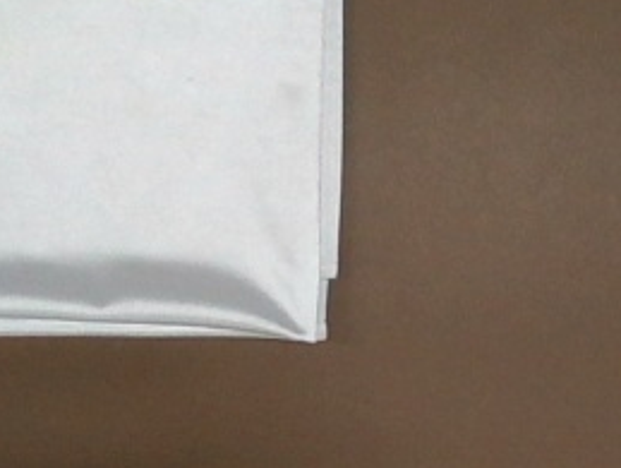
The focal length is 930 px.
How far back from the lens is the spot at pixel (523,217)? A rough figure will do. 22 inches
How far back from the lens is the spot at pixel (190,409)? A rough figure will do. 22 inches
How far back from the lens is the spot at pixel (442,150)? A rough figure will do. 23 inches
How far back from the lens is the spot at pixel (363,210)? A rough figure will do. 23 inches
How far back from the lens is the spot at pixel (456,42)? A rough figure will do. 23 inches
